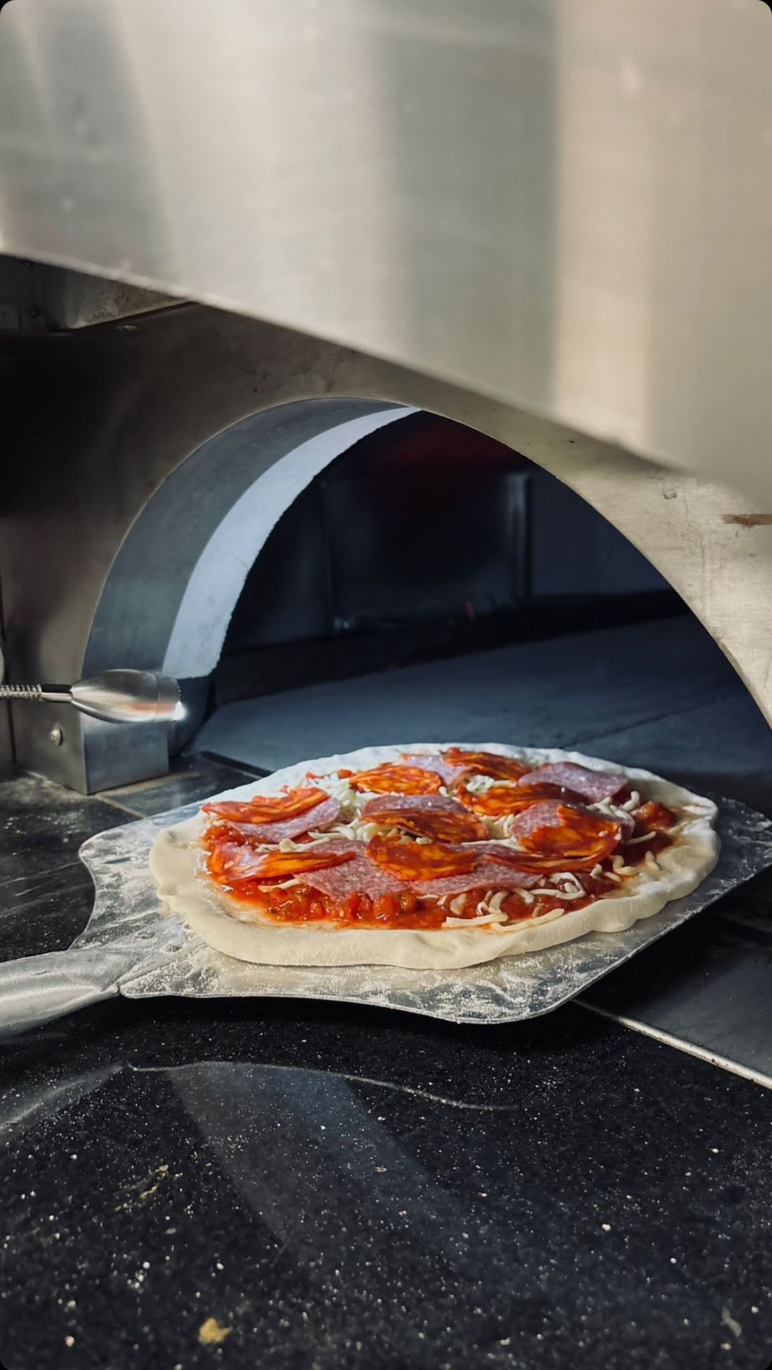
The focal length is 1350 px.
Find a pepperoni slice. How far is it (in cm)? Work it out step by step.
Location: (270, 861)
Opposite edges: (207, 862), (355, 855)
Apparent size = √((355 − 207)² + (862 − 855)²) = 148 px
True size ≈ 8.3 cm
Distance = focal length × true size / apparent size = 1350 × 8.3 / 148 = 75.7 cm
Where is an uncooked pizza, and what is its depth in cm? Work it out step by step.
Location: (431, 855)
Opposite edges: (155, 875), (714, 835)
Apparent size = √((714 − 155)² + (875 − 835)²) = 560 px
True size ≈ 31.6 cm
Distance = focal length × true size / apparent size = 1350 × 31.6 / 560 = 76.2 cm
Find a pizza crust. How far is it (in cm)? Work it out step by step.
Location: (425, 944)
Opposite edges: (166, 903), (718, 858)
Apparent size = √((718 − 166)² + (903 − 858)²) = 554 px
True size ≈ 28.4 cm
Distance = focal length × true size / apparent size = 1350 × 28.4 / 554 = 69.2 cm
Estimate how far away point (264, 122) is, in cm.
37.2
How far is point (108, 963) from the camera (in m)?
0.672
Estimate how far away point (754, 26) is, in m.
0.361
